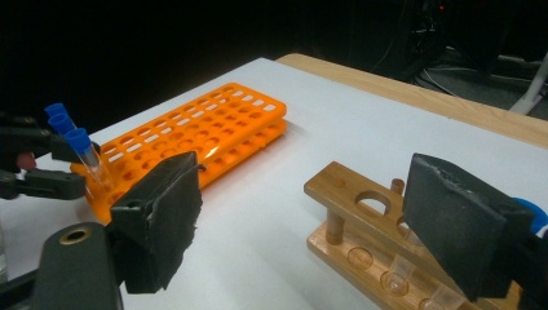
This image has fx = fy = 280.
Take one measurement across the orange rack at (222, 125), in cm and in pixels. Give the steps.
Real span ~ 23.9 cm
Opposite edges: (87, 198), (280, 103)
Span in pixels = sqrt((280 - 87)**2 + (198 - 103)**2) = 215 px
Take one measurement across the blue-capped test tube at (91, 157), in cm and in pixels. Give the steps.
Real span ~ 6.5 cm
Opposite edges: (73, 130), (111, 187)
Span in pixels = sqrt((111 - 73)**2 + (187 - 130)**2) = 69 px
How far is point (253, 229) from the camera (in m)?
0.280
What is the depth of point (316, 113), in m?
0.428
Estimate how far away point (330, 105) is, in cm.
44.1
